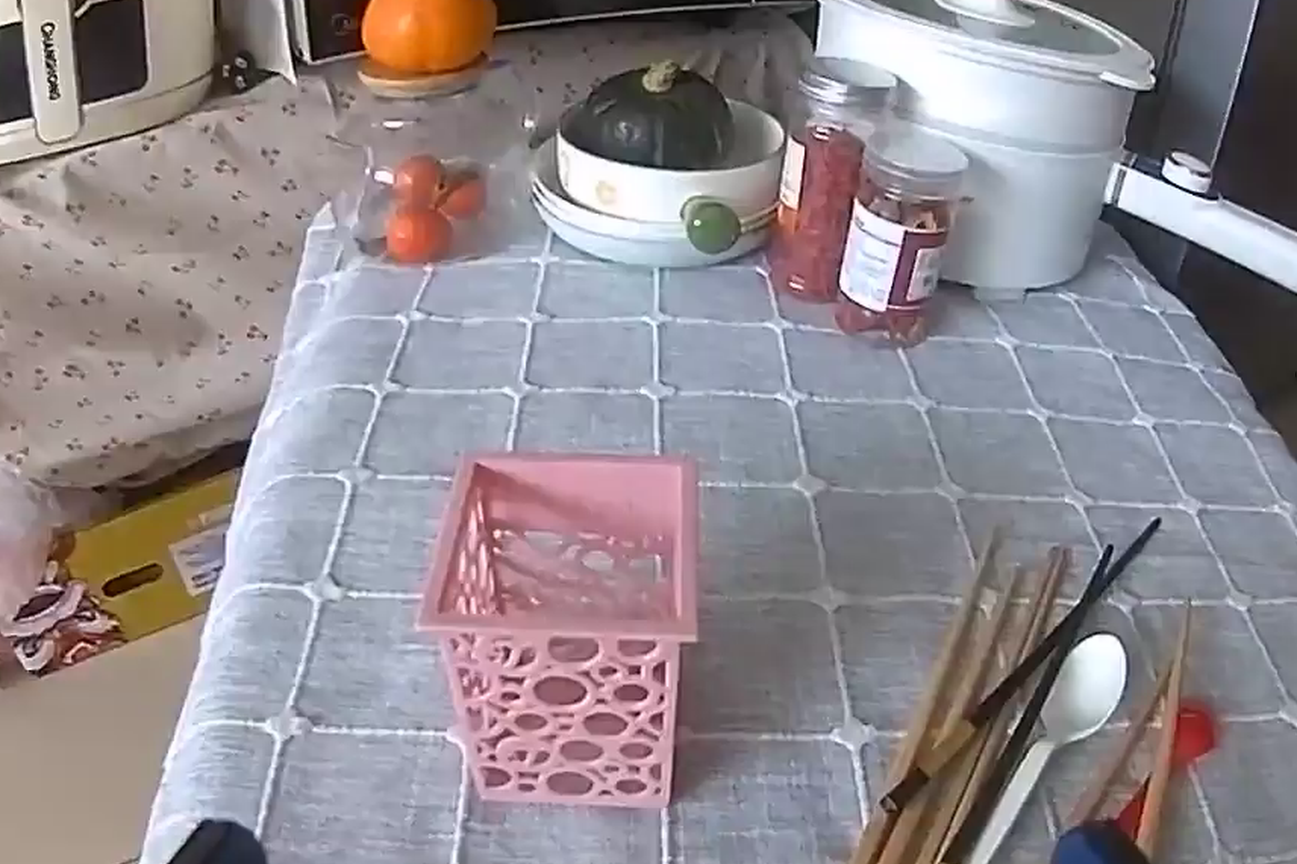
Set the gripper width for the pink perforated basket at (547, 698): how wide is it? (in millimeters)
75 mm
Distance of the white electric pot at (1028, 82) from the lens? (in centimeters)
45.4 cm
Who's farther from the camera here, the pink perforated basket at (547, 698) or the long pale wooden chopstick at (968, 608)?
the long pale wooden chopstick
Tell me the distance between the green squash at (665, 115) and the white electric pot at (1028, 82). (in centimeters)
22.1 cm
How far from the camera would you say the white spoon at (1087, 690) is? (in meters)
0.348 m
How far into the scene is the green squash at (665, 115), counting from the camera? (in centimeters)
52.8 cm
